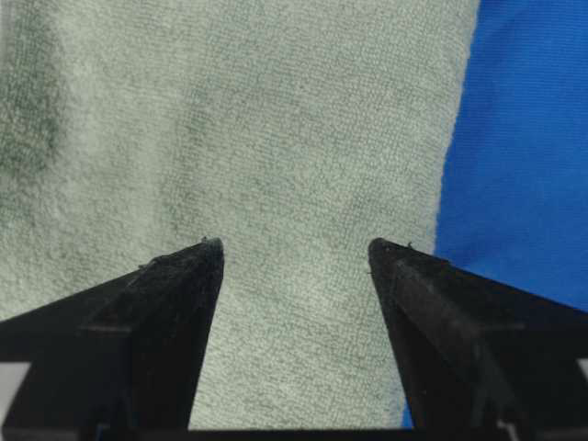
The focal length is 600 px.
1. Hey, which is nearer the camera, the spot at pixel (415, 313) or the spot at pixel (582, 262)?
the spot at pixel (415, 313)
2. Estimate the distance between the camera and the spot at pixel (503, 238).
27.5 cm
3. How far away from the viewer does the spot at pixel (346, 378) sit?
24.0 cm
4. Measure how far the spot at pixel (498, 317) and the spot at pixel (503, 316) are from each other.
0.1 cm
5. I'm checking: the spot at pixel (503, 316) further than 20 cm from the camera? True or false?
false
